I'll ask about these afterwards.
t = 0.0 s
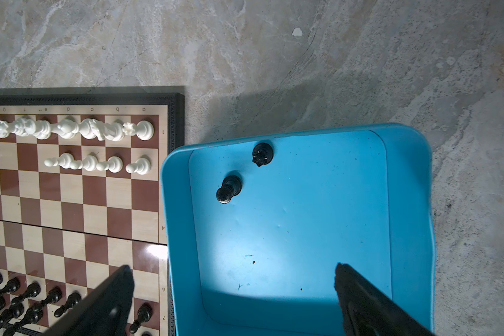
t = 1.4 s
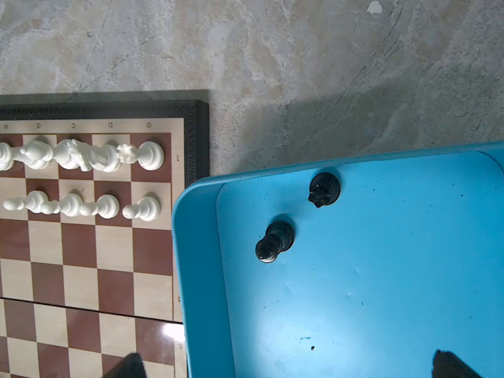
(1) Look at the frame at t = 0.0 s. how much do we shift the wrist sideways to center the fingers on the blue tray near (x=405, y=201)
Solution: Close to 12.9 cm to the right.
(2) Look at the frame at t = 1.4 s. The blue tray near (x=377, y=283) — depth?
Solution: It's 19.0 cm away.
